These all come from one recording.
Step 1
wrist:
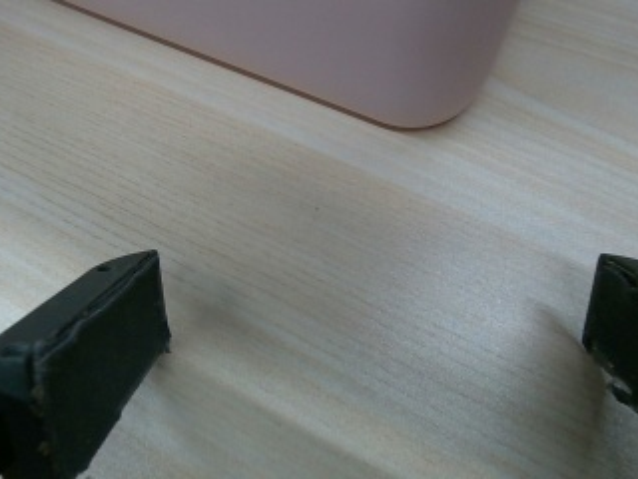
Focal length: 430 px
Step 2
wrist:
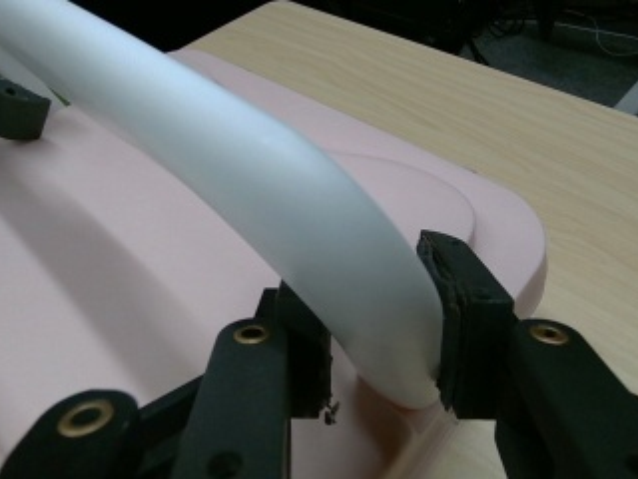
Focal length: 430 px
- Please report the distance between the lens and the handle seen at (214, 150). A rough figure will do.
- 6 centimetres.
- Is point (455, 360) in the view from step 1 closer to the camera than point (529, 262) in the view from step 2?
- Yep.
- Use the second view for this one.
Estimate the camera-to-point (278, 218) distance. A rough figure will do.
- 6 centimetres.
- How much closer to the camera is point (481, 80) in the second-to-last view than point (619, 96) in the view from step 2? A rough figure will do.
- 123 centimetres.
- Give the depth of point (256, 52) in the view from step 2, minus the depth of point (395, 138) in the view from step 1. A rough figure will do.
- 39 centimetres.
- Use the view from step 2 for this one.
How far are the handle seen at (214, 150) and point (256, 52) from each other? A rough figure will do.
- 50 centimetres.
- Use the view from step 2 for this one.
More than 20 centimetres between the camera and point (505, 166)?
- Yep.
